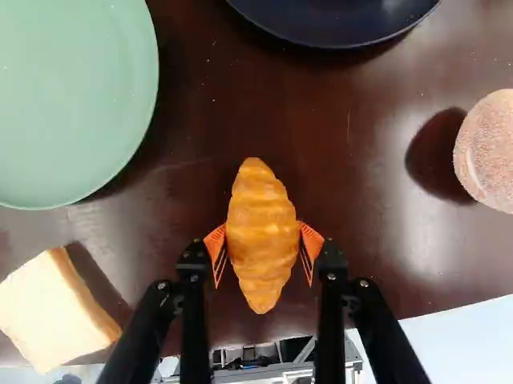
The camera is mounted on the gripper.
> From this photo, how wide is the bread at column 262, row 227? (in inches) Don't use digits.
Two inches
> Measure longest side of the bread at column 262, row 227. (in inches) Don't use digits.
Five inches
